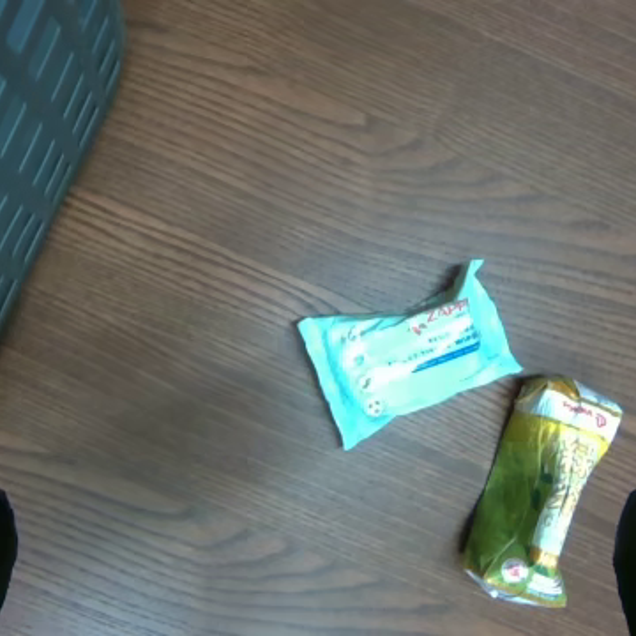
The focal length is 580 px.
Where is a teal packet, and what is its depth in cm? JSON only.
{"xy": [396, 363], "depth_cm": 35.0}
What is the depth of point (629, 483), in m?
0.392
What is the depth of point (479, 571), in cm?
34.5
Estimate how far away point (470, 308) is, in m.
0.355
